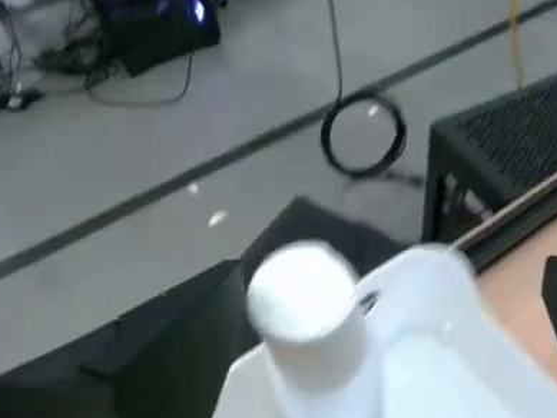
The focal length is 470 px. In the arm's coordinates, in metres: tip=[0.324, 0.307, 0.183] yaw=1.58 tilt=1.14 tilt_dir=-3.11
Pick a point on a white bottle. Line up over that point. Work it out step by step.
White bottle: at (302, 294)
Going straight down, the gripper lands: below the image
Gap right in the image ~ -0.020 m
Gap up in the image ~ -0.006 m, ignoring height (the point only appears above the landing spot because of the viewpoint)
Image right, in the arm's axes = (cos(yaw), sin(yaw)) = (cos(1.58), sin(1.58)) = (-0.009, 1.000)
Image up, in the arm's axes = (-sin(yaw), cos(yaw)) = (-1.000, -0.009)
Move = gap right * image right + gap up * image up = -0.020 * (-0.009, 1.000) + (-0.006) * (-1.000, -0.009) = (0.006, -0.020) m
Target = tip + move = (0.324, 0.307) + (0.006, -0.020) = (0.330, 0.287) m
Length of the move = sqrt(0.006**2 + (-0.020)**2) = 0.021 m
Lined up before the move (within 0.02 m)? 0.021 >= 0.02, so no
